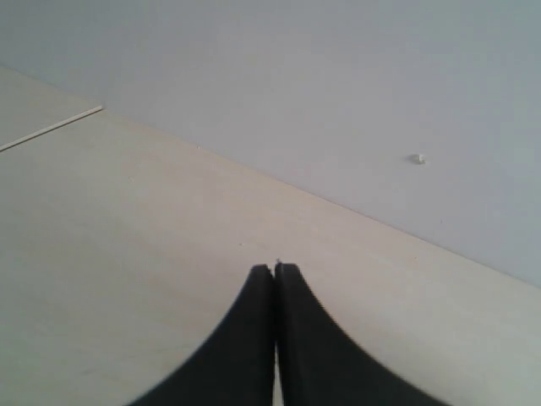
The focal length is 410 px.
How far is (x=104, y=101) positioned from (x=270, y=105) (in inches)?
11.21

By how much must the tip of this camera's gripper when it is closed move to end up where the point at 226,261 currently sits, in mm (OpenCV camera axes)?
(-49, 55, 348)

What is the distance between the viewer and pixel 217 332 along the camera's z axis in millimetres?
81

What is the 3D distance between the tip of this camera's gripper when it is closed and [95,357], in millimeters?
253

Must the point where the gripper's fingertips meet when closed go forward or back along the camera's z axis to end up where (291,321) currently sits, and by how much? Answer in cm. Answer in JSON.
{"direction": "back", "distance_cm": 3.5}

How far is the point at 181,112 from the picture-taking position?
67.9 centimetres

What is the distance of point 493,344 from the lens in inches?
20.02

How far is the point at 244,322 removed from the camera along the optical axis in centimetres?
8.4

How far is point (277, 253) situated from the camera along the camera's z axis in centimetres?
51.6

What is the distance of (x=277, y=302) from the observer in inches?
3.68

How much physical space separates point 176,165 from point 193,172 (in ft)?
0.093

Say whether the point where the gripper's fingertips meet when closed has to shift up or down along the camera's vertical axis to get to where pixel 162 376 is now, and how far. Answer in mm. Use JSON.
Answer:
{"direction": "down", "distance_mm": 114}

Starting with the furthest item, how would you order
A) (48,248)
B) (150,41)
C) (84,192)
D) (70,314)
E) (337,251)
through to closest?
(150,41), (337,251), (84,192), (48,248), (70,314)

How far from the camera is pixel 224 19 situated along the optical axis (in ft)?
1.947

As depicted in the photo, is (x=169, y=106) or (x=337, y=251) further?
(x=169, y=106)

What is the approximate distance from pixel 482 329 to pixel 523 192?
222mm

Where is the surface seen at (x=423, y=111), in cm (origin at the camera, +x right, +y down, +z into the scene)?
(22.0, -10.4, 59.7)

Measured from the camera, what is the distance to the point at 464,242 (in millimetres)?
682

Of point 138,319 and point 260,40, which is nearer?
point 138,319

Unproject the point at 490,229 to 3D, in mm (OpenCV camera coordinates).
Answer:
(349, 71, 661)

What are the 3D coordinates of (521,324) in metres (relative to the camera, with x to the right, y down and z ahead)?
(0.346, 0.191, 0.574)

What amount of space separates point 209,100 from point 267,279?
0.584 m

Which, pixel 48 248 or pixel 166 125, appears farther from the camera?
pixel 166 125

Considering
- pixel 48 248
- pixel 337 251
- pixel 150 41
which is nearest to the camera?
pixel 48 248

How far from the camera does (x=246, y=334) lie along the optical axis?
0.080 meters

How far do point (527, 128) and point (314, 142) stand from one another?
294 millimetres

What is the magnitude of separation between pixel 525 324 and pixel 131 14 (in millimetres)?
711
